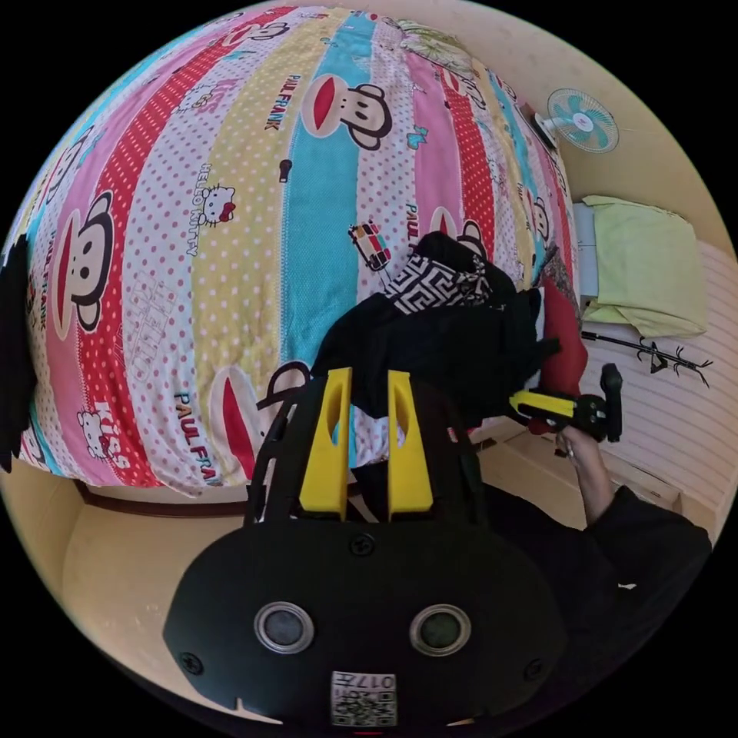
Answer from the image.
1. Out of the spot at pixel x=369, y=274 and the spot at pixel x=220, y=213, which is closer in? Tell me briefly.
The closer one is the spot at pixel x=220, y=213.
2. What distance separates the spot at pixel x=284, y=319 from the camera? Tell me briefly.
Approximately 9.9in.
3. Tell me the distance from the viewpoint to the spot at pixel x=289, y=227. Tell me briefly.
Roughly 8.8in from the viewpoint.
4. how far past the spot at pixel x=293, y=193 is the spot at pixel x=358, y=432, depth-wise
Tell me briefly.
The spot at pixel x=358, y=432 is farther by 4.9in.
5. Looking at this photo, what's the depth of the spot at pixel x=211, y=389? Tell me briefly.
Roughly 8.9in from the viewpoint.
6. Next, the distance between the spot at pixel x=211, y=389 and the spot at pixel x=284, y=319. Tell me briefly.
I'd say 5.0in.
